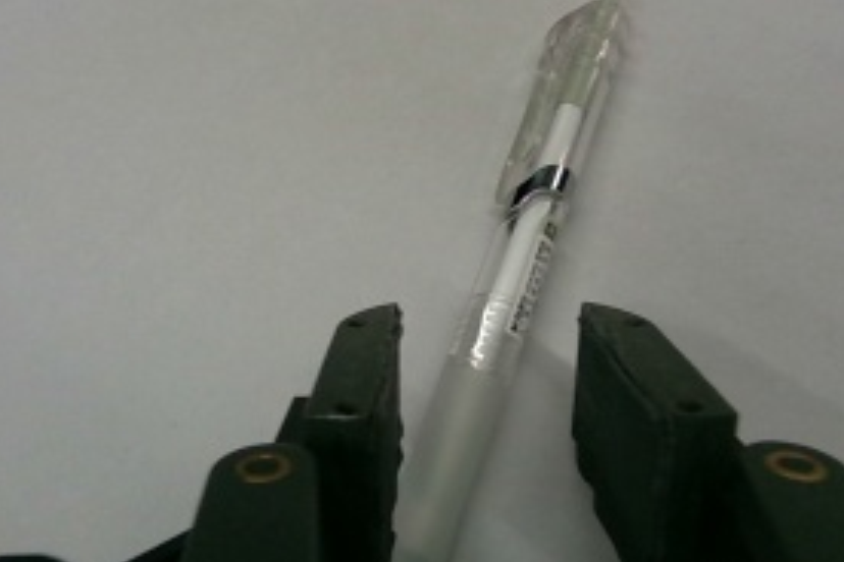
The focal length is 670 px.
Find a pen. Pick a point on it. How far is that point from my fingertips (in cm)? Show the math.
Where the fingertips would meet: pixel (485, 352), depth ≈ 11.2 cm
Pen: pixel (441, 471), depth ≈ 11.2 cm
Forward = object depth - fingertip depth = 11.2 - 11.2 = 0.0 cm
Right of the fingertips ≈ -0.7 cm
Down from the fingertips ≈ 2.0 cm
Total distance = √(forward² + right² + down²) = √(0.0² + (-0.7)² + 2.0²) = 2.1 cm
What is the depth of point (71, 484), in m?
0.123
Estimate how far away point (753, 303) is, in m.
0.119
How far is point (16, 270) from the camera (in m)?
0.144
